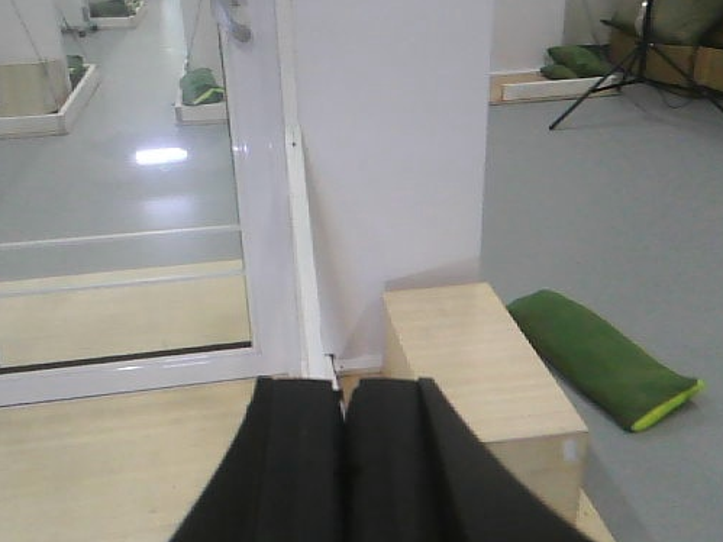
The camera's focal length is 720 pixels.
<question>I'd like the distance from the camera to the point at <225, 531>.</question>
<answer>0.08 metres</answer>
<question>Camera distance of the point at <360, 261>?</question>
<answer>1.50 metres</answer>
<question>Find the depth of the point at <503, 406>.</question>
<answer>1.22 metres</answer>
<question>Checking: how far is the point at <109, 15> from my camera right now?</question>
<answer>1.21 metres</answer>
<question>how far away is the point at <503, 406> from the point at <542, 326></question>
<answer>0.58 metres</answer>
